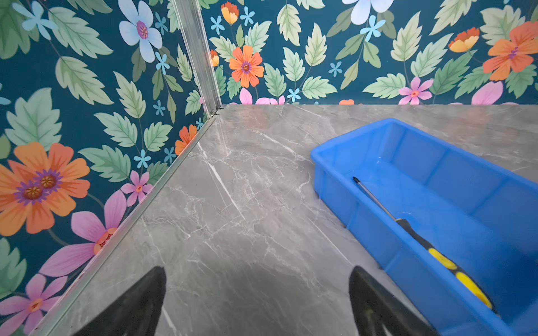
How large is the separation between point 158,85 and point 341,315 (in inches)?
16.81

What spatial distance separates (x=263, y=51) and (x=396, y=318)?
48.3 centimetres

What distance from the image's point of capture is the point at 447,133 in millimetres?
319

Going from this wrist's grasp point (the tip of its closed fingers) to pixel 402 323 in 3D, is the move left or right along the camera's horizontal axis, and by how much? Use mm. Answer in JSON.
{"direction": "right", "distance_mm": 46}

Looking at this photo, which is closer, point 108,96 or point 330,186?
point 330,186

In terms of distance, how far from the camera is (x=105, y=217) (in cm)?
27.7

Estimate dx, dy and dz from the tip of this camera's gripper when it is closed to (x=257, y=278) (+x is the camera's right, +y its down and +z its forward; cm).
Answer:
(-0.2, 5.4, 9.7)

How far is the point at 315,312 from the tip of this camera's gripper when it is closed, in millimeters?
109

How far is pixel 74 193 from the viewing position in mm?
241

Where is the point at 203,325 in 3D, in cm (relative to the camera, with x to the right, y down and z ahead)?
(-5.1, 13.1, 16.8)

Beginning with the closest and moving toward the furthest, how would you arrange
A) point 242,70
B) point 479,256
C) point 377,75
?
point 479,256 → point 377,75 → point 242,70

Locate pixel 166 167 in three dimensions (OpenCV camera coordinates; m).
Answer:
(-0.193, -0.003, 0.385)

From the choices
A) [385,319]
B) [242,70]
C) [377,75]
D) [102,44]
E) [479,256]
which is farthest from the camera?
[242,70]

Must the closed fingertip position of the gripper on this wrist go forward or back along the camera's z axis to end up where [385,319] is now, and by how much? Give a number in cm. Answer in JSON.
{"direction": "back", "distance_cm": 2.6}

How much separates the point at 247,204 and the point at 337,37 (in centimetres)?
37.2

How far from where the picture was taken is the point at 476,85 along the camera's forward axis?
1.230 feet

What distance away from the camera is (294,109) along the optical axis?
0.443 metres

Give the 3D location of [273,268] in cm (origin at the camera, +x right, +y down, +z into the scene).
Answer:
(1.2, 9.7, 19.6)

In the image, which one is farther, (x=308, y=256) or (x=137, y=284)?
(x=308, y=256)

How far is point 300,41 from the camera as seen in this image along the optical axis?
1.340 ft

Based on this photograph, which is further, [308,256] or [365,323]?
[308,256]

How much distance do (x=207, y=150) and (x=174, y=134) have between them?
0.088 metres

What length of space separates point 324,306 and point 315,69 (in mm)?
429

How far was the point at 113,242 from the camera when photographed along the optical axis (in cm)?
25.2

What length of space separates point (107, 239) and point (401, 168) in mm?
435

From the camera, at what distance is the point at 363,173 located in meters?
0.266

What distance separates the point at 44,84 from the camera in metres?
0.208
